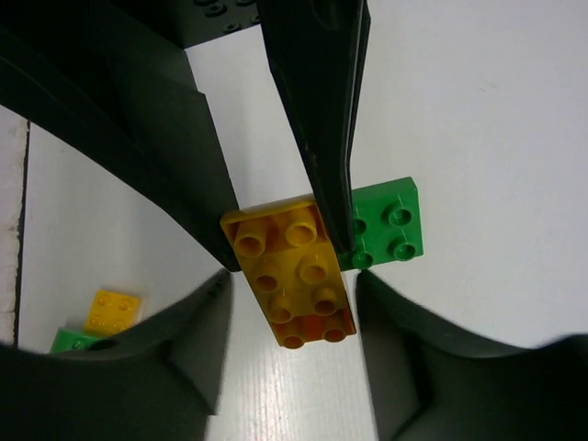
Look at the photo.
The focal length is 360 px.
the depth at the green plate at (390, 221)? I need it in metres. Format: JSON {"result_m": 0.125}
I need to know: is the spot at (424, 422) over 0.1 m from the camera? Format: JSON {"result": false}
Straight-line distance, the green plate at (390, 221) to the spot at (163, 43)? I need it in metres. Format: JSON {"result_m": 0.093}
Work out which of the spot at (415, 110) and the spot at (75, 129) is closer to the camera. Format: JSON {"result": "spot at (75, 129)"}
Say the depth of the spot at (57, 31). I need it in metres. Format: JSON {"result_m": 0.064}
Please identify which of the spot at (250, 333) and the spot at (163, 43) is nearest the camera. Format: JSON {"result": "spot at (163, 43)"}
